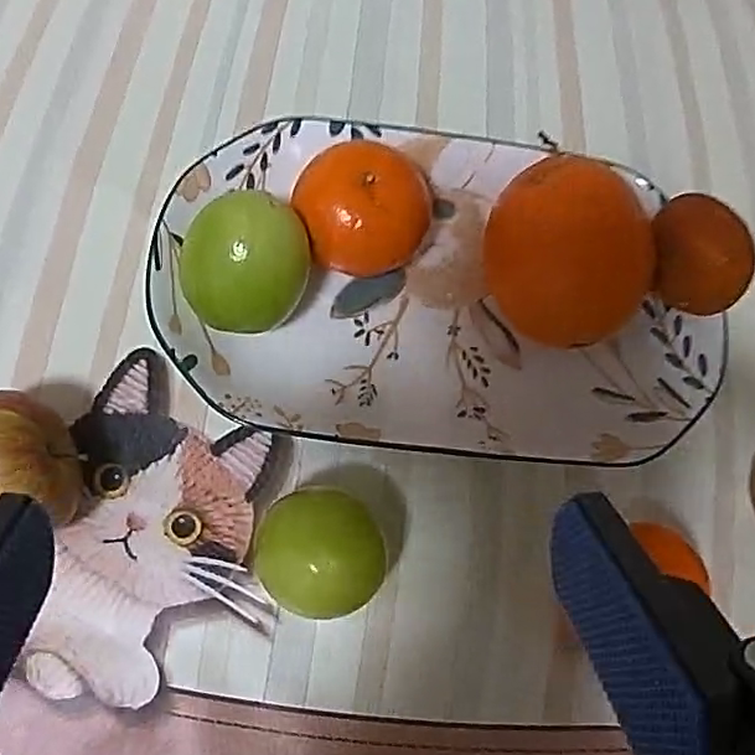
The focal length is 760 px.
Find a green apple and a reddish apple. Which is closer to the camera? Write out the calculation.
Green apple: at (244, 262), depth ≈ 31.0 cm
Reddish apple: at (3, 460), depth ≈ 27.5 cm
Depths: 27.5 < 31.0
Answer: reddish apple
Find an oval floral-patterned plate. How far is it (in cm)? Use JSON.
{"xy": [653, 408], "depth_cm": 33.2}
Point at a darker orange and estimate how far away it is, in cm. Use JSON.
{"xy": [706, 253], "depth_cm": 30.3}
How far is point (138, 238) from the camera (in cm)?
38.3
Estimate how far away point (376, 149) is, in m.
0.339
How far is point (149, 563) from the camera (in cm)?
31.8
